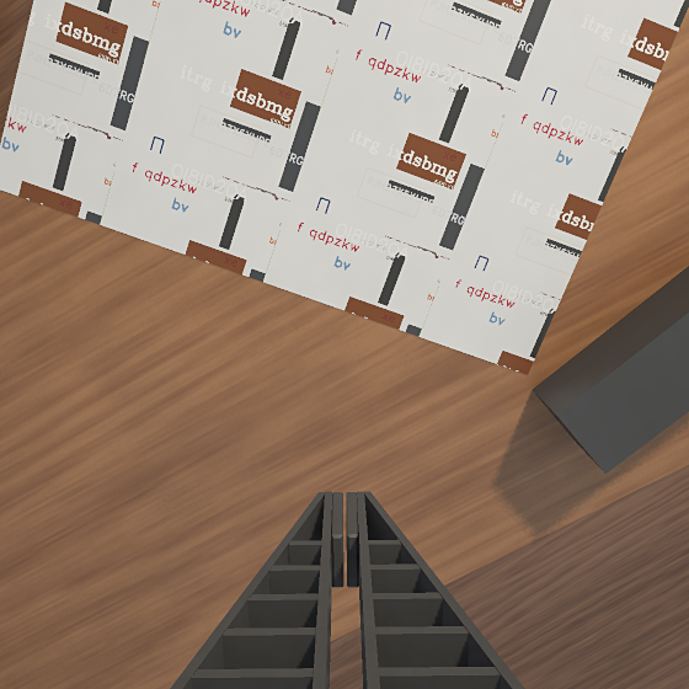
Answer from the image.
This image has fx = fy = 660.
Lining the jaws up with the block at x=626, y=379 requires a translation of 97 millimetres to the right and 10 millimetres up.
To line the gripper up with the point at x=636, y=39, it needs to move 101 millimetres to the right.
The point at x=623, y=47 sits 188 millimetres from the gripper's fingertips.
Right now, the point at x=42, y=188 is 168 millimetres from the gripper tips.
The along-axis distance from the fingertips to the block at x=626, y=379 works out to 79 millimetres.
